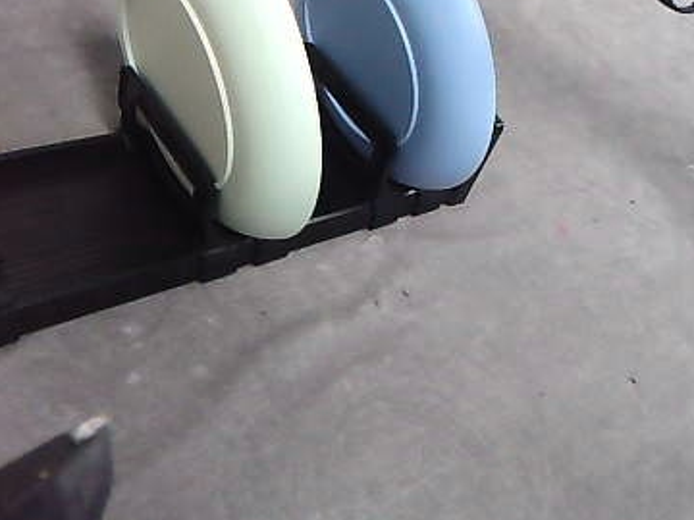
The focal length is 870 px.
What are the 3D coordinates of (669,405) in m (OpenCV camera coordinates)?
(0.215, 0.098, 0.571)

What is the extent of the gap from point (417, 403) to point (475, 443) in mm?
41

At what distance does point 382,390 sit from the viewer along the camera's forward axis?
515 mm

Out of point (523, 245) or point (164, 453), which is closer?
point (164, 453)

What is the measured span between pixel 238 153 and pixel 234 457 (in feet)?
0.51

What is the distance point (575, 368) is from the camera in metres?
0.57

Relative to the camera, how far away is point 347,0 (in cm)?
52.4

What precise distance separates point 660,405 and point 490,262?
14.9cm

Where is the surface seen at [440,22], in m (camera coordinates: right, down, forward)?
(0.050, -0.128, 0.462)

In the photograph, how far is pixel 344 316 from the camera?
544mm

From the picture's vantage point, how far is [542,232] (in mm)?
650

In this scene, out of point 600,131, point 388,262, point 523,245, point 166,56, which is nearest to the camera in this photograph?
point 166,56

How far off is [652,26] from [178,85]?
62.5cm

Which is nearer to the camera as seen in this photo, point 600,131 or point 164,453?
point 164,453

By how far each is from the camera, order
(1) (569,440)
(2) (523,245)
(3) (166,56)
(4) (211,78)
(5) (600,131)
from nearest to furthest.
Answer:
1. (4) (211,78)
2. (3) (166,56)
3. (1) (569,440)
4. (2) (523,245)
5. (5) (600,131)

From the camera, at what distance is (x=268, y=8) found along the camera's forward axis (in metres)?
0.40

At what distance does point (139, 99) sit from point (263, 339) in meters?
0.16

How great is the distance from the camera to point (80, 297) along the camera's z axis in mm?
484

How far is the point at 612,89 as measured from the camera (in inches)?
31.84

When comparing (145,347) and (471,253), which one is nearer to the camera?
(145,347)

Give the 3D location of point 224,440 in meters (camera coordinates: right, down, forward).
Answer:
(-0.063, 0.094, 0.469)

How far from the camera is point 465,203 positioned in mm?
647

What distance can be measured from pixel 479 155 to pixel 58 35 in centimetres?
31.7
